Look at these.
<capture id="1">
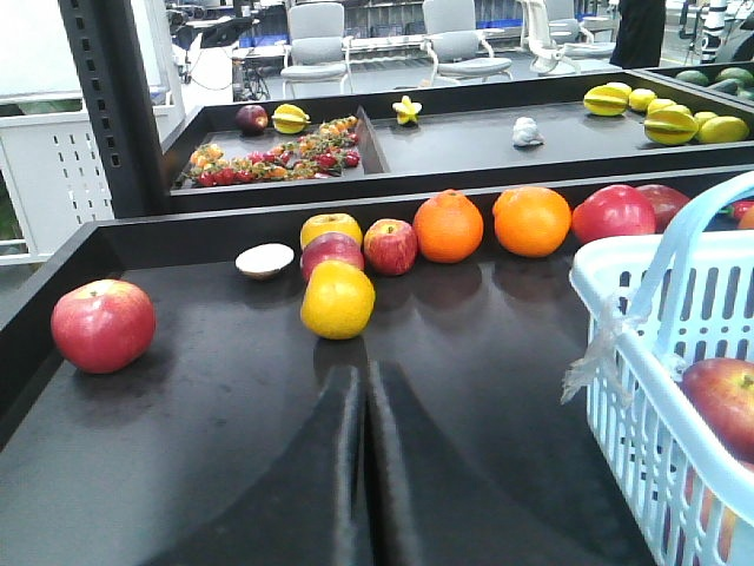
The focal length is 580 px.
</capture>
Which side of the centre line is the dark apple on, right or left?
left

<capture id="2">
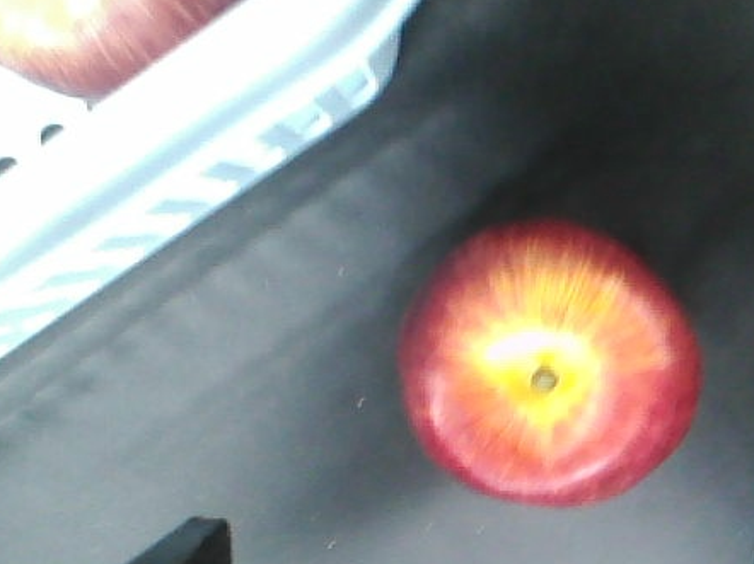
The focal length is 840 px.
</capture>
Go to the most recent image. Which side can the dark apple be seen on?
right

